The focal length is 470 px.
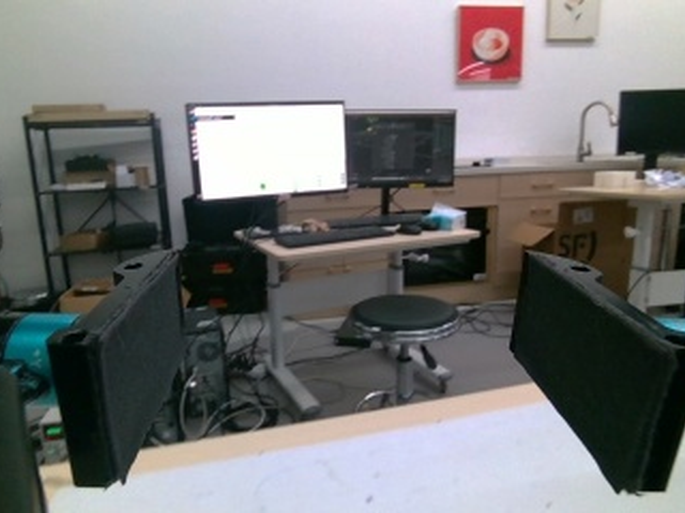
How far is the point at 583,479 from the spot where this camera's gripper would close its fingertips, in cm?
42.4

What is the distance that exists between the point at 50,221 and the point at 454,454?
3111mm

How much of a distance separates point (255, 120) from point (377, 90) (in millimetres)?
1700

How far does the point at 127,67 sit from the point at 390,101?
1718 millimetres

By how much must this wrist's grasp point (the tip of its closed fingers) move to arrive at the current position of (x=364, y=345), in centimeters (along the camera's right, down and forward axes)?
(10.7, 43.3, 221.5)

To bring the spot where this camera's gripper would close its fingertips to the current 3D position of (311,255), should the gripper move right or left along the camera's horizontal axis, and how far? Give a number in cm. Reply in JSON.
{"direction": "left", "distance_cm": 10.1}

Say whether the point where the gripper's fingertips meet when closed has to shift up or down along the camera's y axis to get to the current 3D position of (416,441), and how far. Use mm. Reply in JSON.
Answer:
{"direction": "down", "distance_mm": 182}

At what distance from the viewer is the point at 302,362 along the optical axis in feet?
7.03

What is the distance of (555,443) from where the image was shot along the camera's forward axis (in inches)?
18.87

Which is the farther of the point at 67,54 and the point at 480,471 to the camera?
the point at 67,54

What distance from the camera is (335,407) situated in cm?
175.5

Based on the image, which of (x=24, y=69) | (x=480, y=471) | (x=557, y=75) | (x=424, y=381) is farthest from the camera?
(x=557, y=75)

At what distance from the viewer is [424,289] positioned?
2.88m

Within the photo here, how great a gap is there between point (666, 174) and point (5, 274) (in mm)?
3736

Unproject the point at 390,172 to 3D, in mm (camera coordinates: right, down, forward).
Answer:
(199, -357, 1985)

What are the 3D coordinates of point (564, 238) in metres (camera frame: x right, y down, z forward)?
(1.132, -0.094, 2.484)

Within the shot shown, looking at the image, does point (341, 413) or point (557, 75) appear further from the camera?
point (557, 75)

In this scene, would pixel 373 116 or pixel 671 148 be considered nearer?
pixel 373 116

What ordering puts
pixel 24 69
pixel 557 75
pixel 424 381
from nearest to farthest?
pixel 424 381 → pixel 24 69 → pixel 557 75

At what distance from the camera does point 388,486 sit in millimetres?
415

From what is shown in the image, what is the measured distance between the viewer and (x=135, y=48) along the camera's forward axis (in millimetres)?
2753

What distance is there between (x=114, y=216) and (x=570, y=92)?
3332 millimetres

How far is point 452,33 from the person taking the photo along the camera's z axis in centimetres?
323.3

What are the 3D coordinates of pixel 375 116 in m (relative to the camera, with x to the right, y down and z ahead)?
(0.133, -0.579, 1.936)

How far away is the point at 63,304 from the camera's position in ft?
7.36

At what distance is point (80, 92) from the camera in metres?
2.73

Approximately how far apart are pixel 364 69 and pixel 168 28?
50.49 inches
